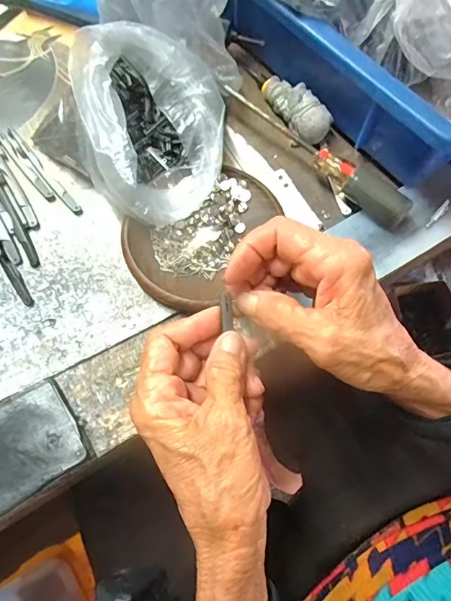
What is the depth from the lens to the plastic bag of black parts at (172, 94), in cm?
31.0
